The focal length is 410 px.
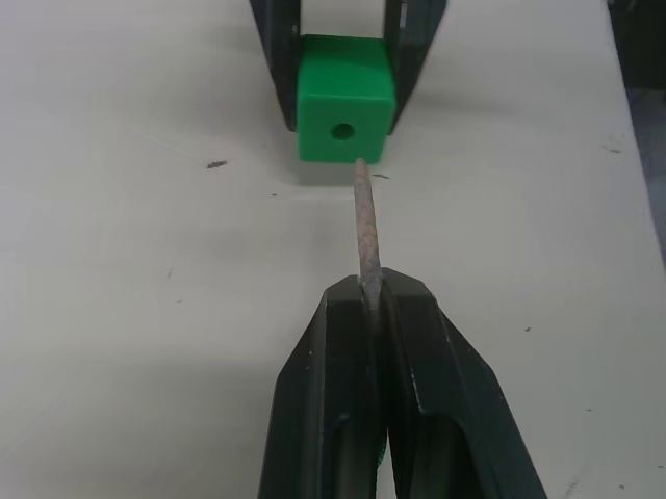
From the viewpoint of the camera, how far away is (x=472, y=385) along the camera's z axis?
63 millimetres

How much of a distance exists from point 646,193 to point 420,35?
10.3 centimetres

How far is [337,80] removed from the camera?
0.388 feet

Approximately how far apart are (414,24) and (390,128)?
0.031 meters

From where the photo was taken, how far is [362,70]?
12.2cm

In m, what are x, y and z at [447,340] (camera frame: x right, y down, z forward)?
(0.019, 0.015, 0.067)

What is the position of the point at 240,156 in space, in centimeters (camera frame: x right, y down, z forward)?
(-3.3, -3.3, 14.7)

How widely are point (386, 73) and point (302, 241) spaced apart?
2.26 inches

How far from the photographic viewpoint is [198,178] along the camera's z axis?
0.143m

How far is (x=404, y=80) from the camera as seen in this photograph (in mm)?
125

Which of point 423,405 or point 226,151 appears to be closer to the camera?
point 423,405

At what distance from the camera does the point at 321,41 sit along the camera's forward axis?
0.126m

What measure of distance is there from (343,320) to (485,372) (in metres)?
0.025

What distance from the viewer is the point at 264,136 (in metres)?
0.150

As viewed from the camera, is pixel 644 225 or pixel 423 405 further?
pixel 644 225

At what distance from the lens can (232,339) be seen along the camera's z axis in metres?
0.112

